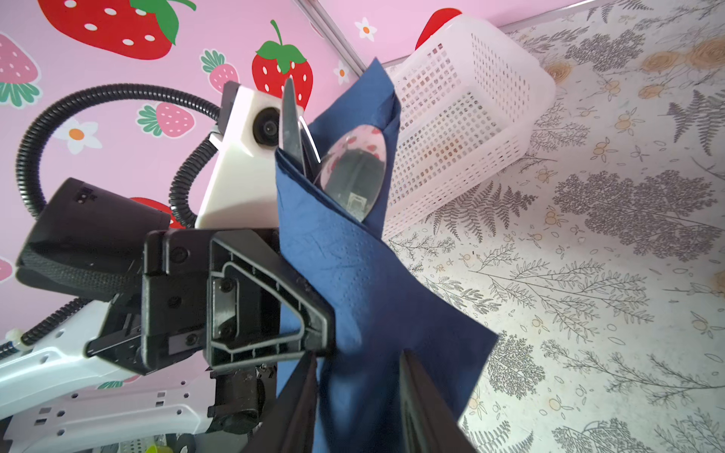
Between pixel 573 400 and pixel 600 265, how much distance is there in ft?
0.429

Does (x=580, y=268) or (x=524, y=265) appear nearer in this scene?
(x=580, y=268)

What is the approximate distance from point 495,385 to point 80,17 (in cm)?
81.3

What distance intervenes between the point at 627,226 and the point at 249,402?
0.547 m

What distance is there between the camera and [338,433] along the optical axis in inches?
3.39

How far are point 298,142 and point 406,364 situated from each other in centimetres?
9.0

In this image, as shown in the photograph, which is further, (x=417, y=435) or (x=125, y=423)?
(x=125, y=423)

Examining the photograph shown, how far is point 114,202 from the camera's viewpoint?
0.167 m

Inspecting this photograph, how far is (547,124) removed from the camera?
36.1 centimetres

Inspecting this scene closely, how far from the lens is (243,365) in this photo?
0.116 meters

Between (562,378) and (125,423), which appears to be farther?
(125,423)

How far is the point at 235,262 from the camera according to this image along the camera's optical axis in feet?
0.384

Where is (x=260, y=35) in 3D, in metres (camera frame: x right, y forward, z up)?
(-0.236, 0.610, 0.417)

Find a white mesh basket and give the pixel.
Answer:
[470, 117]

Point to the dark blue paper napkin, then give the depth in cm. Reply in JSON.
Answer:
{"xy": [373, 282], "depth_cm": 8.5}

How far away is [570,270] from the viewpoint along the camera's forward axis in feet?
0.935

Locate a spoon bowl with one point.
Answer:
(355, 168)

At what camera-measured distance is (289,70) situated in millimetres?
670

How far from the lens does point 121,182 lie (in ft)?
1.637

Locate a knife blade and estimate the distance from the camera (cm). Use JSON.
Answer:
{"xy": [292, 122], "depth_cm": 11.3}

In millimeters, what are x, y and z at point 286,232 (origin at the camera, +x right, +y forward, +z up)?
(-30, 107, -5)
